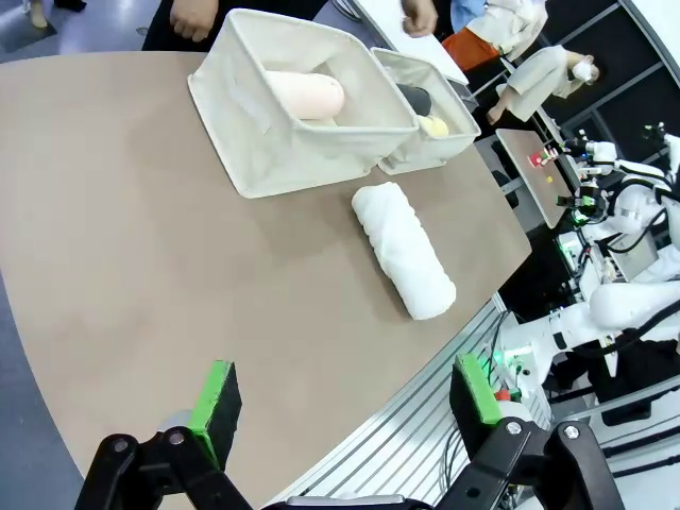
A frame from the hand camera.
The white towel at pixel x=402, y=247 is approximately 81 mm in width.
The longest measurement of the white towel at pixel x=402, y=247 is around 208 mm.
